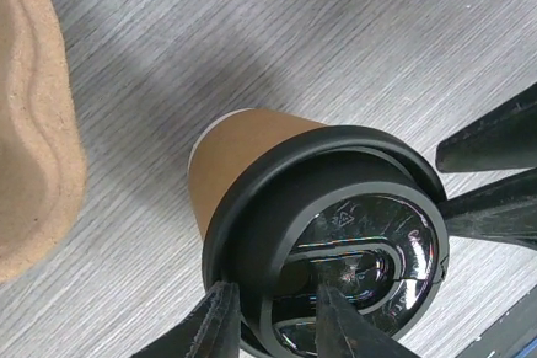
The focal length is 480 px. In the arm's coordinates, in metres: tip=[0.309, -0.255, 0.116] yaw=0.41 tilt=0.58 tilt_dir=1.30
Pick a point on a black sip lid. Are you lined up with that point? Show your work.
Black sip lid: at (333, 208)
Spot straight below the gripper: (276, 291)
Error right in the image ≈ 0.015 m
Error up in the image ≈ 0.027 m
Image right, in the arm's axes = (cos(yaw), sin(yaw)) = (cos(0.41), sin(0.41)) = (0.917, 0.399)
Image up, in the arm's axes = (-sin(yaw), cos(yaw)) = (-0.399, 0.917)
Move = error right × image right + error up × image up = 0.015 × (0.917, 0.399) + 0.027 × (-0.399, 0.917) = (0.003, 0.031) m
Goal = tip + move = (0.309, -0.255) + (0.003, 0.031) = (0.312, -0.224) m
Distance to move = √(0.003² + 0.031²) = 0.031 m
Lined up (within 0.02 m)? 0.031 ≥ 0.02, so no
